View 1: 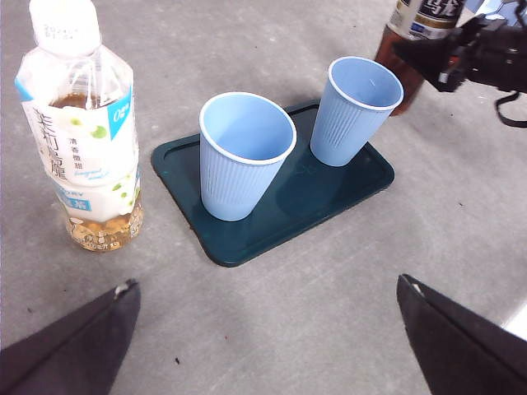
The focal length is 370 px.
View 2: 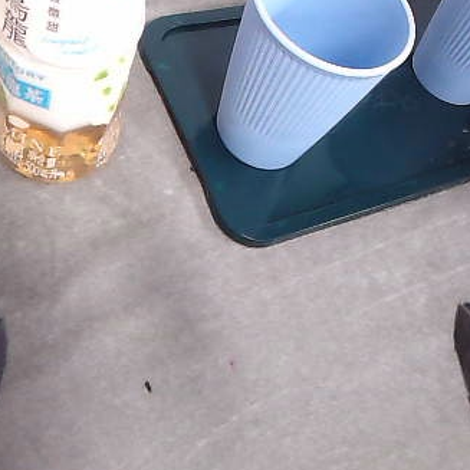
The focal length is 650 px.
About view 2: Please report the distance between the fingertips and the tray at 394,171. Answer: 30.5 centimetres.
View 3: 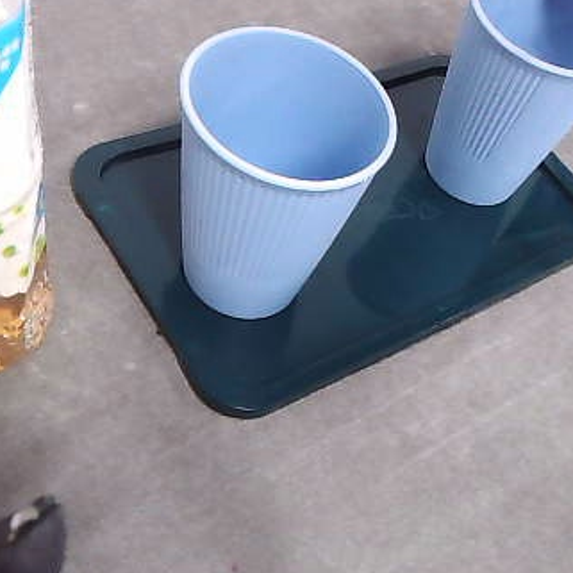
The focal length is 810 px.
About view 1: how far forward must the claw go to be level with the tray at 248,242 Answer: 23.0 centimetres.
